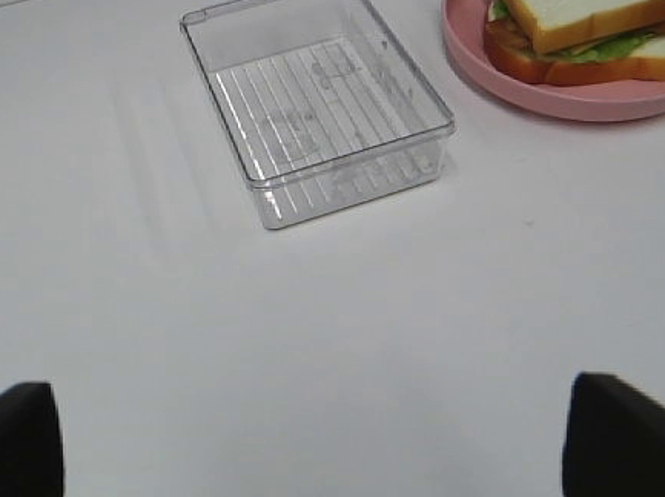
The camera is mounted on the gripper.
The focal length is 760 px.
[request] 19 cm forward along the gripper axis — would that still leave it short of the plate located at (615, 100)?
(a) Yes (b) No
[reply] a
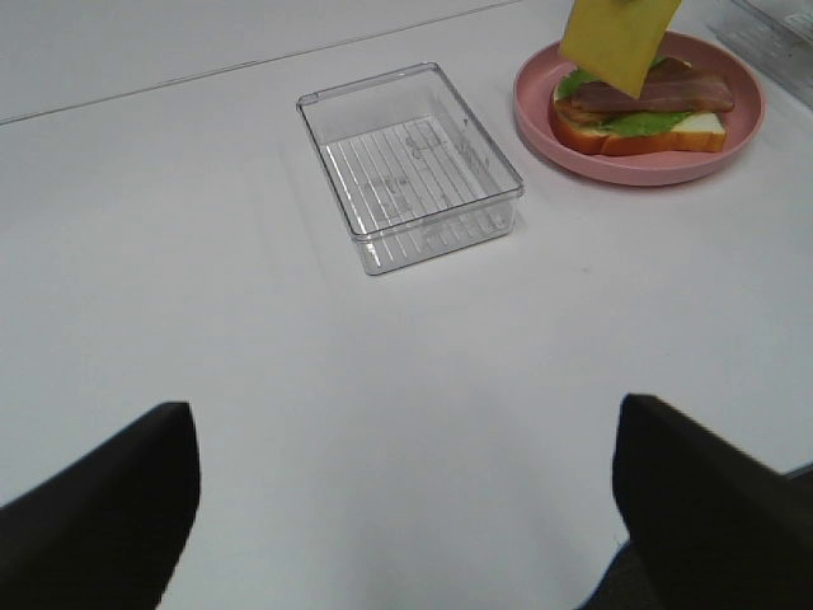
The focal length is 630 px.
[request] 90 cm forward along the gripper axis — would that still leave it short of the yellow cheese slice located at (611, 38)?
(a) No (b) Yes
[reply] a
